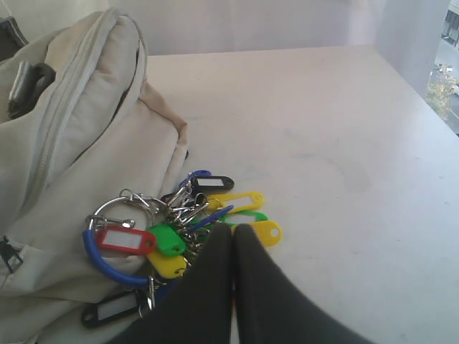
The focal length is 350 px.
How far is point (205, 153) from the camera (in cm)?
43.2
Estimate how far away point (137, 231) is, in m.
0.299
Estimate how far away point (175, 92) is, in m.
0.571
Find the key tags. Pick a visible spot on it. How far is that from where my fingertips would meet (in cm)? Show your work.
Where the fingertips would meet: at (233, 256), depth ≈ 12.0 cm
Key tags: at (168, 241), depth ≈ 29.8 cm
Ahead = object depth − fingertip depth = 29.8 − 12.0 = 17.8 cm
Right of the fingertips ≈ -5.2 cm
Down from the fingertips ≈ 3.7 cm
Straight-line distance = √(ahead² + right² + down²) = √(17.8² + (-5.2)² + 3.7²) = 18.9 cm
